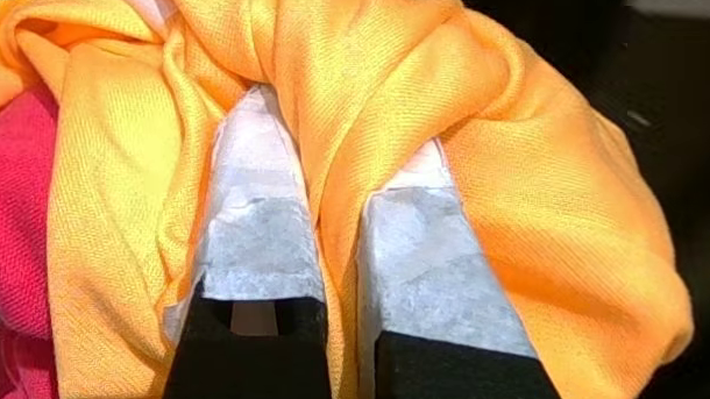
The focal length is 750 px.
<question>Check whether the distance from the camera to the spot at column 707, row 207 exceeds 20 cm. Return a boolean.</question>
<answer>True</answer>
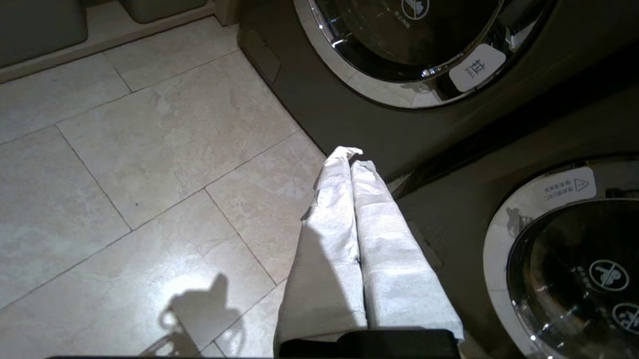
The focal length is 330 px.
<question>Check whether the distance from the camera to the floor near column 144, row 176 exceeds 70 cm. Return a boolean.</question>
<answer>True</answer>
